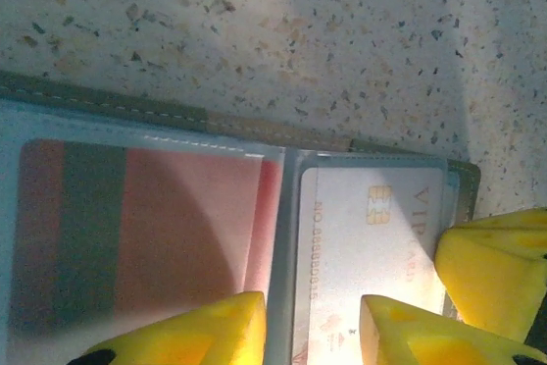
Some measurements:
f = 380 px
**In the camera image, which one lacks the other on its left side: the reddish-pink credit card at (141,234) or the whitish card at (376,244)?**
The reddish-pink credit card

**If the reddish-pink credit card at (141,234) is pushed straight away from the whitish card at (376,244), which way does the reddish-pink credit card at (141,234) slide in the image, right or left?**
Left

